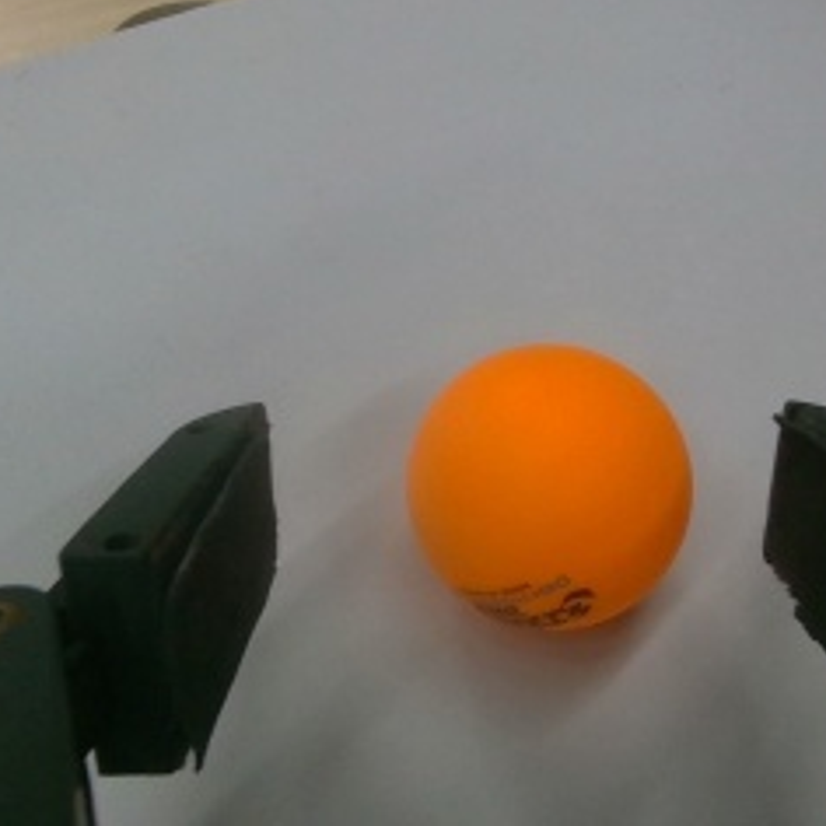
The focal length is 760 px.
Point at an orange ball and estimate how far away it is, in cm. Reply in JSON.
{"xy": [551, 463], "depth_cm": 9.2}
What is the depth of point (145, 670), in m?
0.065
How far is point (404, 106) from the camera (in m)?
0.191
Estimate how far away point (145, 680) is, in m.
0.065
